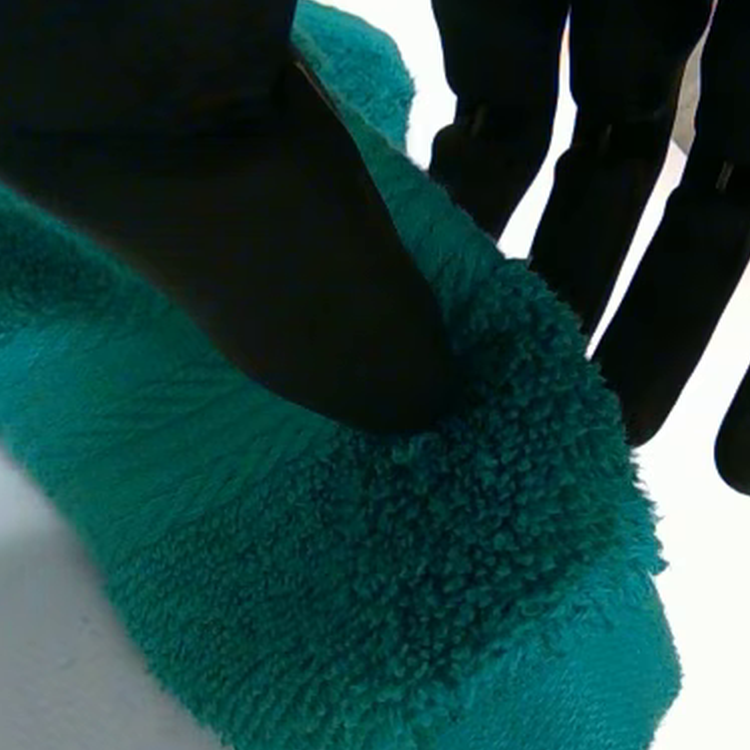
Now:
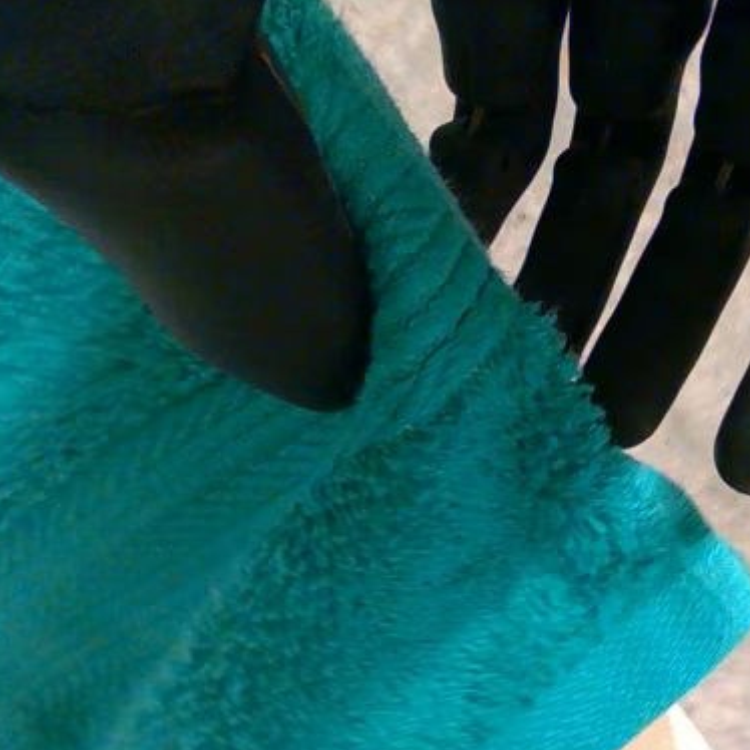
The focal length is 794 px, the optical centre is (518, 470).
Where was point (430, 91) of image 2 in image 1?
out of view
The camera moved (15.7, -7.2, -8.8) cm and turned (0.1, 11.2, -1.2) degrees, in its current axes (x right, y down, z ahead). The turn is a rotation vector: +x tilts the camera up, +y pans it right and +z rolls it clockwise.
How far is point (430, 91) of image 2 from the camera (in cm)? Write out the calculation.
Same point in image 1: out of view, so can't triangulate
Depth by eye ≈ 70.3 cm
